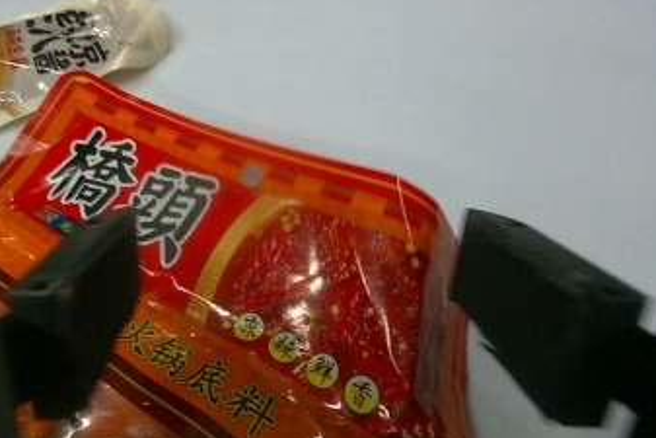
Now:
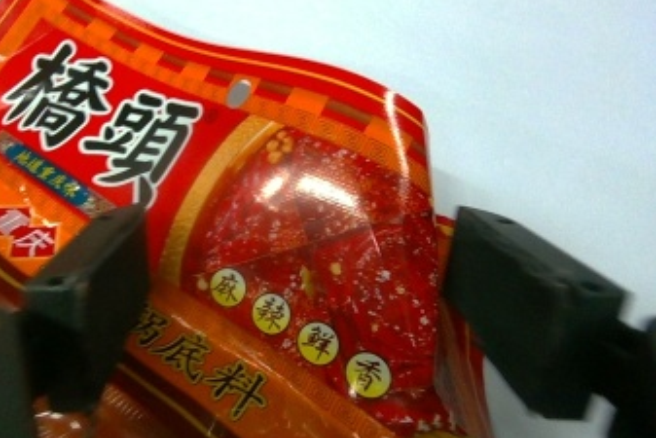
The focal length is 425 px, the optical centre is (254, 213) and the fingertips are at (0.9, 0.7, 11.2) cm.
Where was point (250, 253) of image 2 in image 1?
[269, 300]
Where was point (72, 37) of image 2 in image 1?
[103, 124]
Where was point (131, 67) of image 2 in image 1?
[152, 145]
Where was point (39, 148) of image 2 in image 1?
[80, 218]
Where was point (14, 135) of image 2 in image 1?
[58, 208]
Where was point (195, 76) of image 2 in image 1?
[210, 155]
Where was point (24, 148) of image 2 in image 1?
[66, 219]
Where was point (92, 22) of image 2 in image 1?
[118, 111]
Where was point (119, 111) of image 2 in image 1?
[144, 183]
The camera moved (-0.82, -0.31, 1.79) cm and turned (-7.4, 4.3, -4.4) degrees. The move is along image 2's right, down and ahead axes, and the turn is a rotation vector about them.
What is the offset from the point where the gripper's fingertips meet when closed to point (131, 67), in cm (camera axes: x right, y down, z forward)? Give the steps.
Match in image 1: (152, 145)
Lens distortion: small
Without the rotation = (152, 145) rotated by (7.4, -4.3, 4.4) degrees = (122, 76)
Shift in x = 122 - 131 = -9 px, too small to triangulate
Depth ≈ 12.8 cm
Right of the camera = (x - centre x) * depth / focal length = (131 - 254) * 12.8 / 425 = -3.7 cm
Down from the camera = (y - centre y) * depth / focal length = (67 - 213) * 12.8 / 425 = -4.4 cm
Offset = (right, down, depth) - fingertips = (-3.7, -4.4, 12.8) - (0.9, 0.7, 11.2) = (-4.6, -5.1, 1.6) cm
If I closed now, would that point be between the fingertips? no
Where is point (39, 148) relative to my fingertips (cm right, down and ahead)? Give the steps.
Match in image 1: (80, 218)
Lens distortion: small
Without the rotation = (80, 218) rotated by (7.4, -4.3, 4.4) degrees = (42, 147)
Shift in x = 42 - 39 = 3 px, too small to triangulate
Depth ≈ 12.1 cm
Right of the camera = (x - centre x) * depth / focal length = (39 - 254) * 12.1 / 425 = -6.1 cm
Down from the camera = (y - centre y) * depth / focal length = (148 - 213) * 12.1 / 425 = -1.9 cm
Offset = (right, down, depth) - fingertips = (-6.1, -1.9, 12.1) - (0.9, 0.7, 11.2) = (-7.0, -2.6, 0.9) cm
If I closed now, would that point be between the fingertips? no
